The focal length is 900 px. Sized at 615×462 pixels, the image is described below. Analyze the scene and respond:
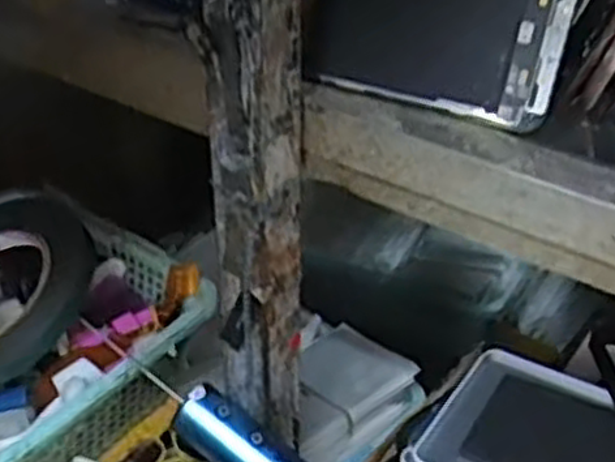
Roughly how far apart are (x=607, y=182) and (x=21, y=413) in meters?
0.323

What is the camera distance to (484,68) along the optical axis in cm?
37.1

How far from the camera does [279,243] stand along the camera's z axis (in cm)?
40.4

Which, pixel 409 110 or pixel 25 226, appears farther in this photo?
pixel 25 226

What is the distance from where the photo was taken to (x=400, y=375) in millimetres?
660

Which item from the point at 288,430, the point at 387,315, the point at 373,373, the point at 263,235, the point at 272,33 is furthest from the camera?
the point at 387,315

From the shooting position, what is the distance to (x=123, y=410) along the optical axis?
0.508 metres

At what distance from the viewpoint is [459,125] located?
364 millimetres

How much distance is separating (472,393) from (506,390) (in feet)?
0.065

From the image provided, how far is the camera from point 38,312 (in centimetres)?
48.8

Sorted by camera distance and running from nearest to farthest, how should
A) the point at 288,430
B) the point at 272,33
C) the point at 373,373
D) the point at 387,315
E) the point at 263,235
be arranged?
the point at 272,33 < the point at 263,235 < the point at 288,430 < the point at 373,373 < the point at 387,315

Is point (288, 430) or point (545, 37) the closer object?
point (545, 37)

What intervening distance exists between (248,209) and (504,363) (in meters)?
0.207

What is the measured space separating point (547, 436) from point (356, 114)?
0.690ft

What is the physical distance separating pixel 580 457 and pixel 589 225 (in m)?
0.176

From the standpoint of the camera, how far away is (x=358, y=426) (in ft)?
2.076

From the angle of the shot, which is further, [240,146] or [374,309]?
[374,309]

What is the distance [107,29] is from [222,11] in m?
0.124

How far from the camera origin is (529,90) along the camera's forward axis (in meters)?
0.356

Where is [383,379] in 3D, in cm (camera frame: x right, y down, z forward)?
(5.6, 10.8, 65.6)

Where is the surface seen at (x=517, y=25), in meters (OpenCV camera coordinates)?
(0.084, -0.082, 0.358)

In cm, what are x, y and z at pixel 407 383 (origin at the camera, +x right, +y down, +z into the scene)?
(7.3, 11.1, 65.8)

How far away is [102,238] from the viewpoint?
561 millimetres
